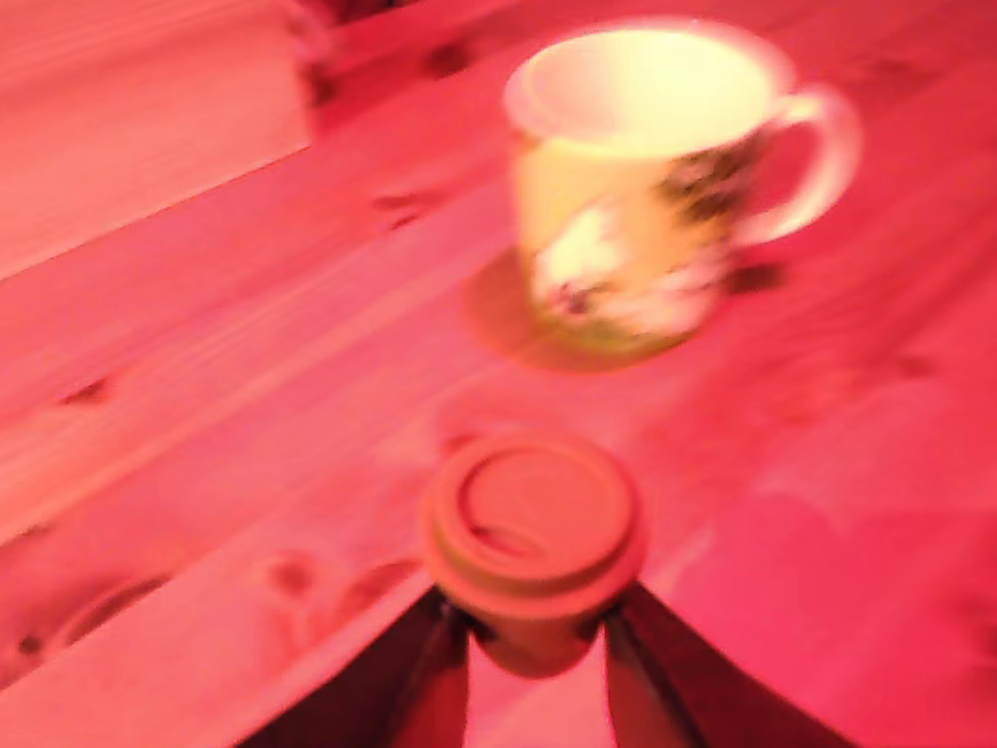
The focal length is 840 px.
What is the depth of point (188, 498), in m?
0.259
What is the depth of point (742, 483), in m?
0.255
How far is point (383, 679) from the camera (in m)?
0.093
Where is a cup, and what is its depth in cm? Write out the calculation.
Location: (644, 121)
Endpoints: (673, 22), (702, 319)
Apparent size = √((702 - 673)² + (319 - 22)²) = 298 px
Actual size ≈ 10.1 cm
Distance = focal length × actual size / apparent size = 840 × 10.1 / 298 = 28.5 cm
